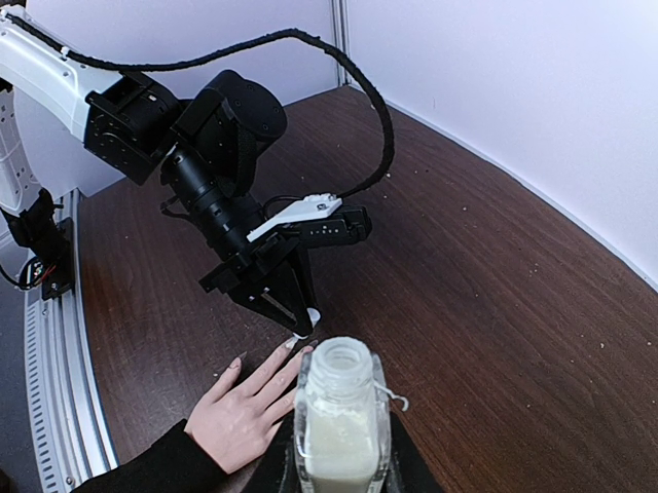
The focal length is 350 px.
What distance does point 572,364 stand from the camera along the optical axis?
321 millimetres

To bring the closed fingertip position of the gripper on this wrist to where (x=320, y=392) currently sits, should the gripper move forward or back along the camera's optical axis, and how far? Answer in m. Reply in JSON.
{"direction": "back", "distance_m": 0.023}

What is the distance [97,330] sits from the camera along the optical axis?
398 mm

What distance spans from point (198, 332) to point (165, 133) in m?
0.242

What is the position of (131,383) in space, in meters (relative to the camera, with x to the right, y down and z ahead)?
(-0.243, 0.167, 0.347)

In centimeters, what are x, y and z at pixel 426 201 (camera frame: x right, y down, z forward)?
(14.0, -6.5, 51.5)

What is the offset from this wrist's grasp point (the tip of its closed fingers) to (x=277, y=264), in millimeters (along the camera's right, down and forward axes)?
(-48, -38, 188)

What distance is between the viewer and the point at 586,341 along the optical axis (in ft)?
1.104

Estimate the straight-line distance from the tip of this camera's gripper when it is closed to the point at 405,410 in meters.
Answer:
0.261

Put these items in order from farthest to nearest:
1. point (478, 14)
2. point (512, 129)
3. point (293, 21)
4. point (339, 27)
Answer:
point (339, 27) → point (293, 21) → point (512, 129) → point (478, 14)

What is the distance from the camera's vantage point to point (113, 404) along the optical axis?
32.9 centimetres

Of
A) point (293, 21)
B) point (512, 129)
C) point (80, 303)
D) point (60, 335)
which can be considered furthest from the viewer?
point (293, 21)

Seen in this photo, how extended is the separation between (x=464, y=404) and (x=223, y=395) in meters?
0.247

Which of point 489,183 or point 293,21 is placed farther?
point 293,21

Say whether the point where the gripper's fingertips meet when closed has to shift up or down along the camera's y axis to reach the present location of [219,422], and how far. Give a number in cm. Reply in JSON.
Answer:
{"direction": "down", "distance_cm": 11.5}

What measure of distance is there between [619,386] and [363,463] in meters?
0.417

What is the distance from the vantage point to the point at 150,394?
1.112ft

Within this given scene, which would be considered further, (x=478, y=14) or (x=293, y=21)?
(x=293, y=21)

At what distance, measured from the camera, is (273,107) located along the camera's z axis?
258 mm

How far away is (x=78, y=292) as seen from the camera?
1.456 ft

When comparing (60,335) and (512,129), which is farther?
(512,129)

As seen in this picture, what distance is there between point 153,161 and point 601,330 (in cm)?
52.4

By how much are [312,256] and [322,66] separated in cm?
59.0

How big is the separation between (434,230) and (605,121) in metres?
0.312

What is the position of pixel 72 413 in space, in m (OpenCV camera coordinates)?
(-0.326, 0.211, 0.314)

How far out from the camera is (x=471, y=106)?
584 mm

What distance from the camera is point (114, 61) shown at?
539 mm
